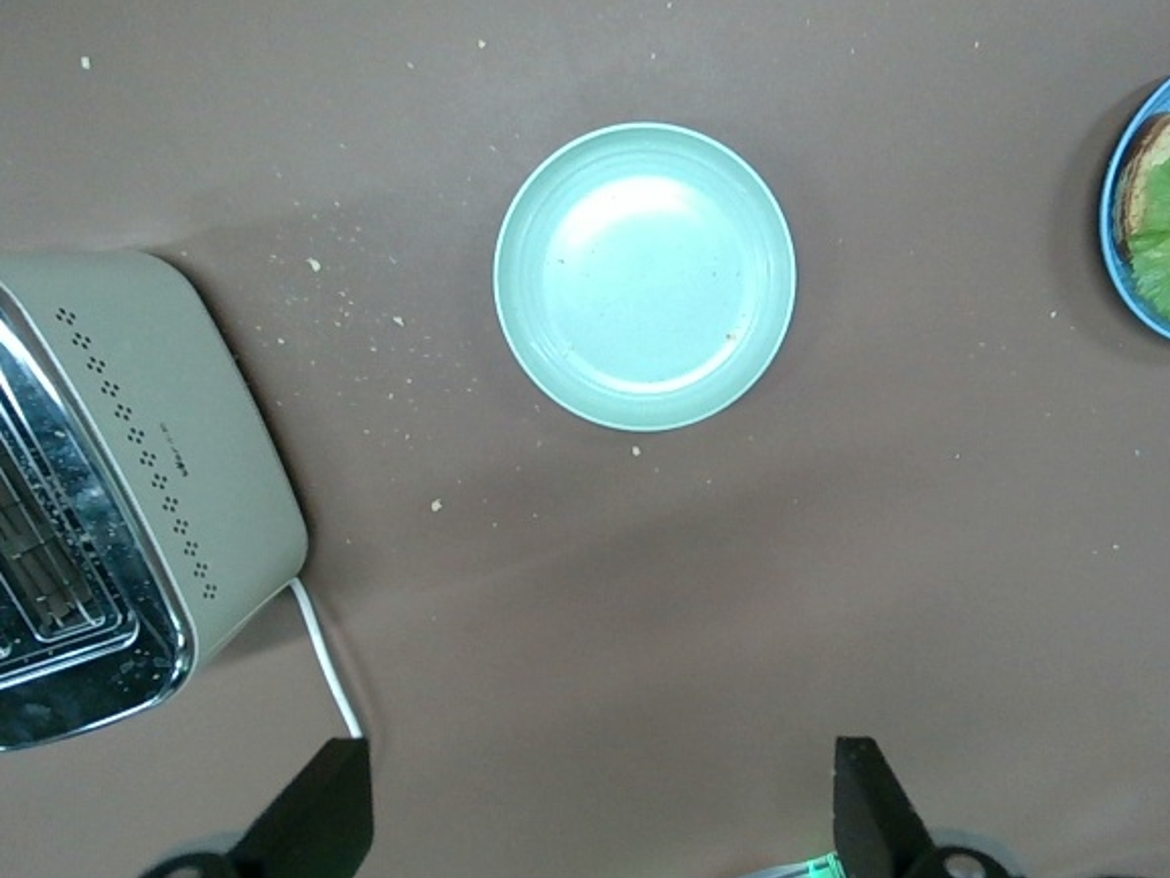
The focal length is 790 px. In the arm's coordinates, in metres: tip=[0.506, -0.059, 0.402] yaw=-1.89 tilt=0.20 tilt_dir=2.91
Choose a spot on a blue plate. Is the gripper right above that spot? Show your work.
Blue plate: at (645, 274)
Going straight down, the gripper lands at: (629, 384)
Gap right in the image ≈ 0.013 m
Gap up in the image ≈ 0.074 m
Image right, in the arm's axes = (cos(yaw), sin(yaw)) = (cos(-1.89), sin(-1.89)) = (-0.314, -0.949)
Image up, in the arm's axes = (-sin(yaw), cos(yaw)) = (0.949, -0.314)
Move = gap right × image right + gap up × image up = 0.013 × (-0.314, -0.949) + 0.074 × (0.949, -0.314) = (0.066, -0.036) m
New position = tip + move = (0.506, -0.059) + (0.066, -0.036) = (0.572, -0.095) m
Length of the move = √(0.066² + (-0.036)²) = 0.075 m
Lined up (within 0.02 m)? 0.075 ≥ 0.02, so no
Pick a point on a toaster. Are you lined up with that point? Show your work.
Toaster: at (151, 518)
Going straight down, the gripper lands at: (629, 384)
Gap right in the image ≈ -0.242 m
Gap up in the image ≈ -0.032 m
Image right, in the arm's axes = (cos(yaw), sin(yaw)) = (cos(-1.89), sin(-1.89)) = (-0.314, -0.949)
Image up, in the arm's axes = (-sin(yaw), cos(yaw)) = (0.949, -0.314)
Move = gap right × image right + gap up × image up = -0.242 × (-0.314, -0.949) + (-0.032) × (0.949, -0.314) = (0.046, 0.240) m
New position = tip + move = (0.506, -0.059) + (0.046, 0.240) = (0.552, 0.181) m
Length of the move = √(0.046² + 0.240²) = 0.244 m
Lined up (within 0.02 m)? 0.244 ≥ 0.02, so no
